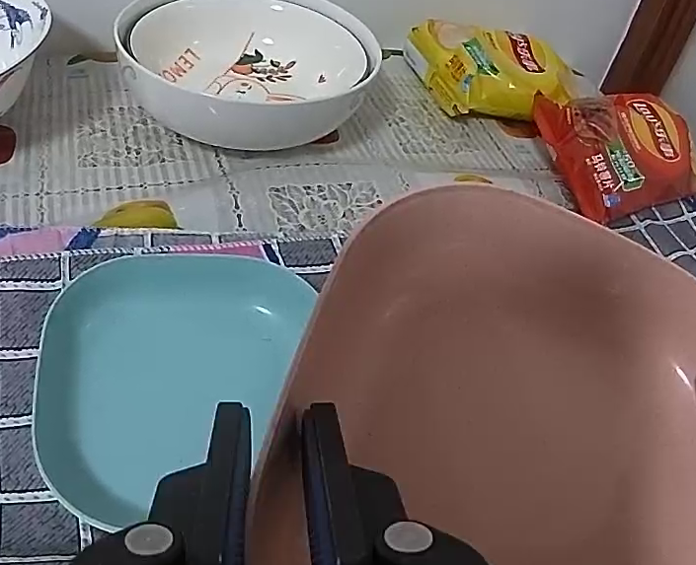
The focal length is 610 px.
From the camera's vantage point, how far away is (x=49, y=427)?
24.2 centimetres

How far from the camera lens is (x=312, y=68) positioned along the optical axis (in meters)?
0.476

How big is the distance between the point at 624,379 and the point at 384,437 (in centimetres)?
7.9

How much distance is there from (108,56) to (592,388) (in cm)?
46.4

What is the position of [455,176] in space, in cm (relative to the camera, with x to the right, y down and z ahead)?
(8.3, -8.1, 45.7)

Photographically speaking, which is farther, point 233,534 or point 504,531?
point 504,531

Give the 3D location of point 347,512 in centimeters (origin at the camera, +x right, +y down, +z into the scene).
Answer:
(0.0, 3.3, 8.4)

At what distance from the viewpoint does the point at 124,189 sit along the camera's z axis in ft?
1.218

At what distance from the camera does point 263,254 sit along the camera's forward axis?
0.360m

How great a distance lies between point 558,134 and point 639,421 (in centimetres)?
35.6

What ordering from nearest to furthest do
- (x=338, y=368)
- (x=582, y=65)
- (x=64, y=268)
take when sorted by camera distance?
(x=338, y=368)
(x=64, y=268)
(x=582, y=65)

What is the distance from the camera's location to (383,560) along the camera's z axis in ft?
0.247

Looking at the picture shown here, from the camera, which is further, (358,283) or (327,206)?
(327,206)

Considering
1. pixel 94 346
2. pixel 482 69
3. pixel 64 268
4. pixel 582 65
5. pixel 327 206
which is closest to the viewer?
pixel 94 346

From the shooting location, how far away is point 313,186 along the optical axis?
400 mm

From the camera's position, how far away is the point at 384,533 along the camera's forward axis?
8.0 centimetres

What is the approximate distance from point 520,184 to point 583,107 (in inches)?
3.49

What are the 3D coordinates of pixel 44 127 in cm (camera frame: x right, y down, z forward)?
(-21.9, -11.4, 39.3)

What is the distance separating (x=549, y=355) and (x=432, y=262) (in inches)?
1.76

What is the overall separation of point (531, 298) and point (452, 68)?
0.386 metres

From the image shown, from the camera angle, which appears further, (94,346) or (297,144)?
(297,144)

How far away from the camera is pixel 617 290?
16.7cm

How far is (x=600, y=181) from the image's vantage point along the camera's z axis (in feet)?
1.455
